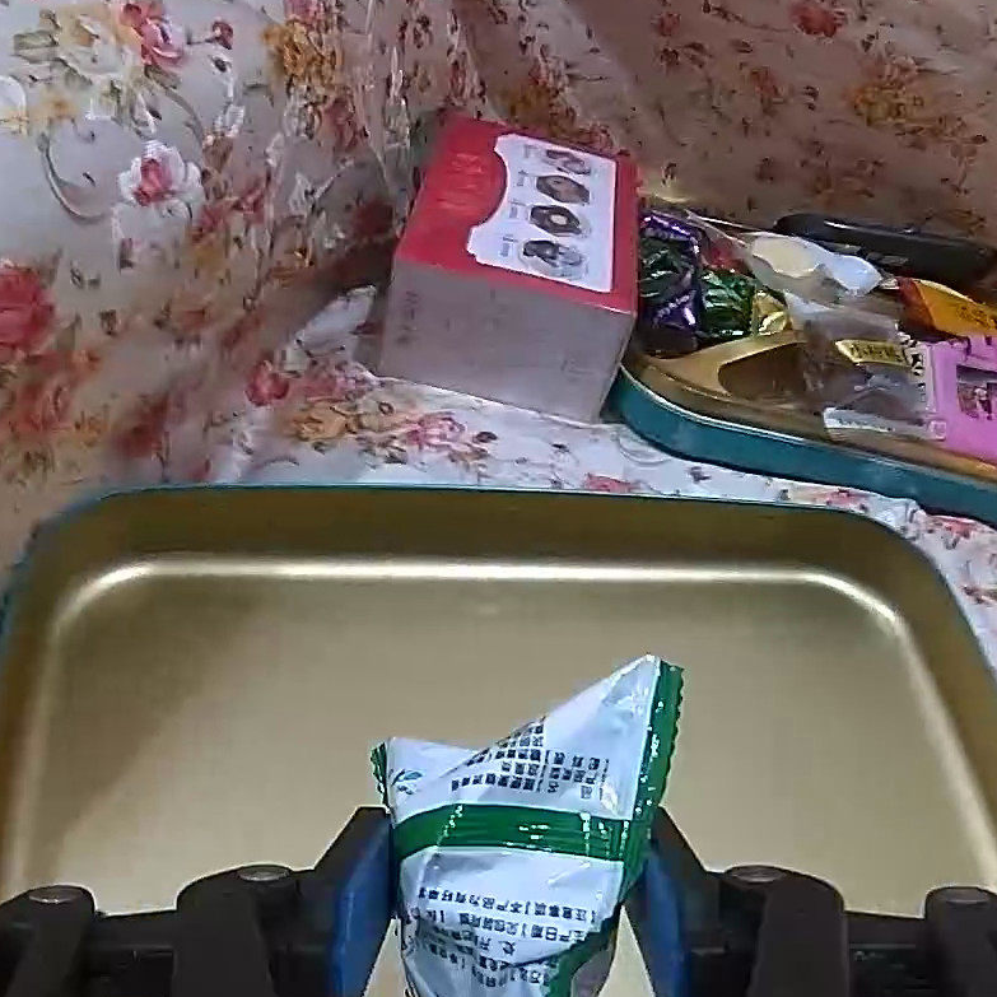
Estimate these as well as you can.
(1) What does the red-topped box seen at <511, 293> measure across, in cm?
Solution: 9.7 cm
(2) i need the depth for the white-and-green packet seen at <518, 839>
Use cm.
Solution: 13.2 cm
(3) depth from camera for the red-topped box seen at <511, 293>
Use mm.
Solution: 363 mm
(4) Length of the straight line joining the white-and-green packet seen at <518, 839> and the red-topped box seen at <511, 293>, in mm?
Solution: 280 mm
